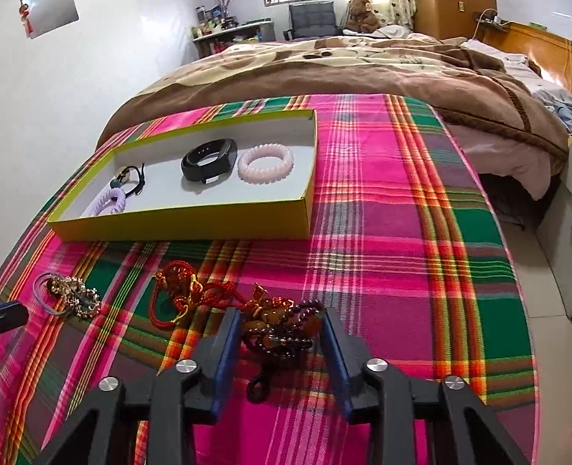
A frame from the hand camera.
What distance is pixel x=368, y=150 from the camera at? That's 9.3 inches.
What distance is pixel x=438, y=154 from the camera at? That's 8.7 inches.
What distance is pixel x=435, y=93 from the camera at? That's 22.6 inches.
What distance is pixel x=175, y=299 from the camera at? That's 5.7 inches.
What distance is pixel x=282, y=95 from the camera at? That's 25.7 inches.
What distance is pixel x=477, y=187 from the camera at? That's 7.1 inches.
